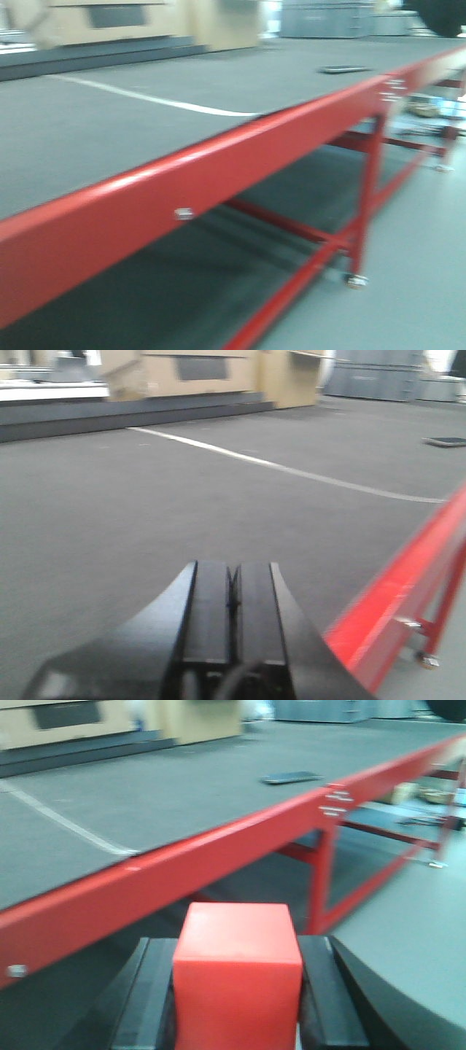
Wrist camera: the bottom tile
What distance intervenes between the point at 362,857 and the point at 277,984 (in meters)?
2.277

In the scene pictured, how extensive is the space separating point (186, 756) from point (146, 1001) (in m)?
1.416

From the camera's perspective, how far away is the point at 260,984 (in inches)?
3.80

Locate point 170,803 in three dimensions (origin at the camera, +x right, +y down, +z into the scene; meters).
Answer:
(-0.159, -0.149, 0.912)

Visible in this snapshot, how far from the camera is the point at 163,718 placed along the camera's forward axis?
1603 millimetres

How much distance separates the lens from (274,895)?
1899 millimetres

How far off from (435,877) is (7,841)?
1993 millimetres

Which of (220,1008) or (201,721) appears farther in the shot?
(201,721)

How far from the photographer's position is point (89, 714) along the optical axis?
1.308 meters

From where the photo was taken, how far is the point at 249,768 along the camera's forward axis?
1.204m

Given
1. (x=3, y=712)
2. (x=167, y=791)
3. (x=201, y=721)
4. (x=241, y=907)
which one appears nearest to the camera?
(x=241, y=907)

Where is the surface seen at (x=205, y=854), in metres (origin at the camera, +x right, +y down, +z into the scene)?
(-0.055, -0.014, 0.702)

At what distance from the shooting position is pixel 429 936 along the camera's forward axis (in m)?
1.545

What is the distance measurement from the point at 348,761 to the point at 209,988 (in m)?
1.280

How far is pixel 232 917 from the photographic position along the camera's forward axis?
0.114 m

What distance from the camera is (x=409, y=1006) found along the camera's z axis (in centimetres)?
7.9

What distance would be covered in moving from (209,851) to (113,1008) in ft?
2.049

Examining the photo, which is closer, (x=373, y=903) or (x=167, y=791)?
(x=167, y=791)

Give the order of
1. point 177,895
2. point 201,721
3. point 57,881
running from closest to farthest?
point 57,881
point 177,895
point 201,721

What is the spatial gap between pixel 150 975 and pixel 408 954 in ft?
5.171

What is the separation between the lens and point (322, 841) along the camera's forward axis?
3.411 ft

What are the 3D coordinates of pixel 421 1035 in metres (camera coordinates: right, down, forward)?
(0.035, 0.032, 0.068)
